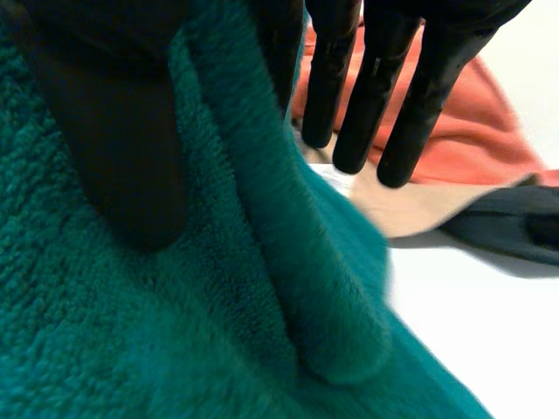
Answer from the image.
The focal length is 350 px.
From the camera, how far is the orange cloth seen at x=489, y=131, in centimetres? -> Roughly 43.3 cm from the viewpoint.
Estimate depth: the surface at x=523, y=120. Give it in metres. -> 0.604 m from the camera.
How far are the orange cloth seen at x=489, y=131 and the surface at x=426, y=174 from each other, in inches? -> About 4.7 in, straight-line.
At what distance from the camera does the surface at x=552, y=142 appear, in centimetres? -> Around 60.8 cm.
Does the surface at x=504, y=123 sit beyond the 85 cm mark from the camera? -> nope
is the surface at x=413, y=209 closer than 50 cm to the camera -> yep
